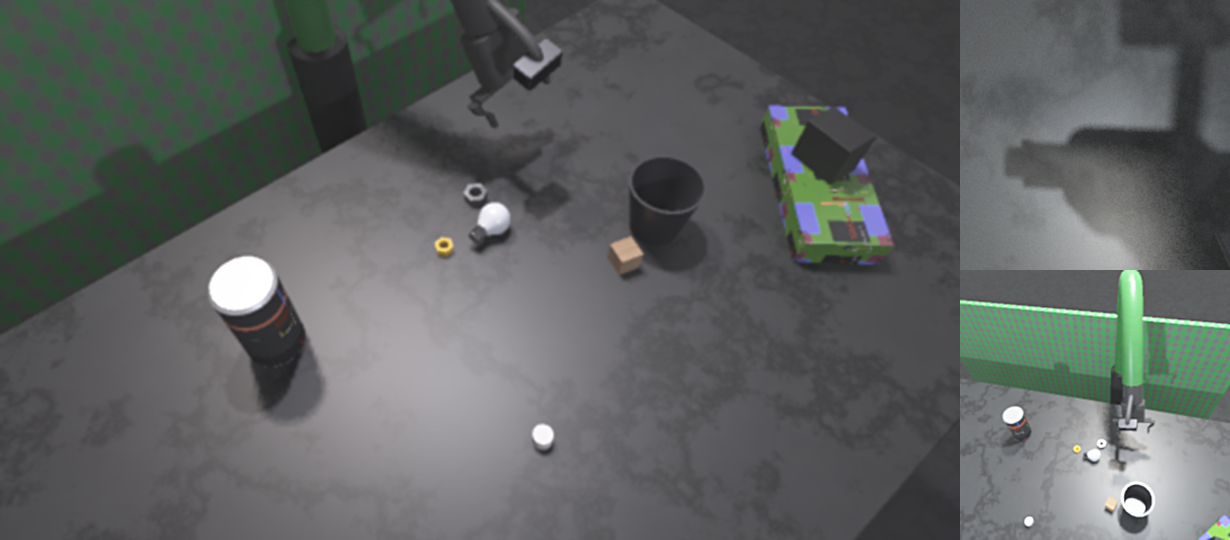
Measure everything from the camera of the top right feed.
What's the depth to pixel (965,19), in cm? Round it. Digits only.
17
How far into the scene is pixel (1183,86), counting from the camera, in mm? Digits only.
155
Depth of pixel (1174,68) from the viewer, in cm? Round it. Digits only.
15
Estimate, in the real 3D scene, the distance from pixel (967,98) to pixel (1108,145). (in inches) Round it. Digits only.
3
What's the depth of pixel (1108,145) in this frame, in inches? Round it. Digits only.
6
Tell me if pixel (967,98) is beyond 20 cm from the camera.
No
